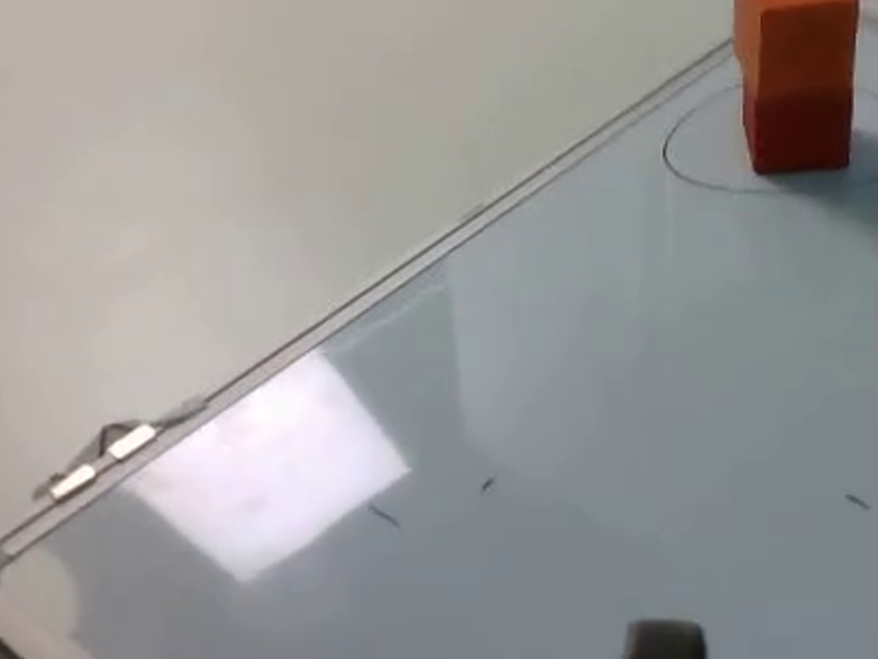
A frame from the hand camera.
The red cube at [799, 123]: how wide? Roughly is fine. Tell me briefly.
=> A gripper closing on the red cube at [799, 123] needs an opening of about 5 centimetres.
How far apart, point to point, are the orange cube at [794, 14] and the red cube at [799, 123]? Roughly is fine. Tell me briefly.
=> Going straight from the orange cube at [794, 14] to the red cube at [799, 123] covers 6 centimetres.
